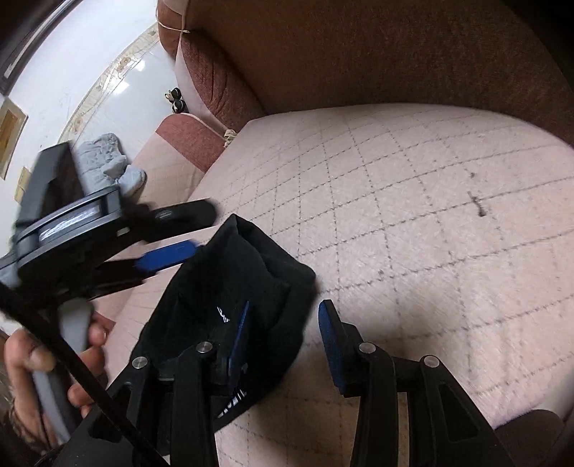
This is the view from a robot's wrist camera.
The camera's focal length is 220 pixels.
Query: Judging from the image, how far is the grey cloth at x=108, y=162 from the brown armrest at x=205, y=83?
[a] 0.12 metres [b] 0.40 metres [c] 0.26 metres [d] 0.18 metres
Result: [b] 0.40 metres
Query: When you look at this photo, can you tell me which of the two, the grey cloth at x=108, y=162 or point x=334, y=81, is positioned farther away from the camera that took it?
[a] the grey cloth at x=108, y=162 [b] point x=334, y=81
Result: [a] the grey cloth at x=108, y=162
Query: quick q: the brown armrest at x=205, y=83 under 1 metre from the cam?
[a] Yes [b] No
Result: [a] Yes
Query: Tell me the distance between the camera and point x=152, y=280.
[a] 0.63 metres [b] 0.42 metres
Result: [b] 0.42 metres
Query: Point x=121, y=245 — depth?
[a] 0.10 metres [b] 0.17 metres
Result: [a] 0.10 metres
Query: Need depth of point x=190, y=130 from the camera.
[a] 0.33 metres [b] 0.84 metres [c] 0.52 metres
Result: [c] 0.52 metres
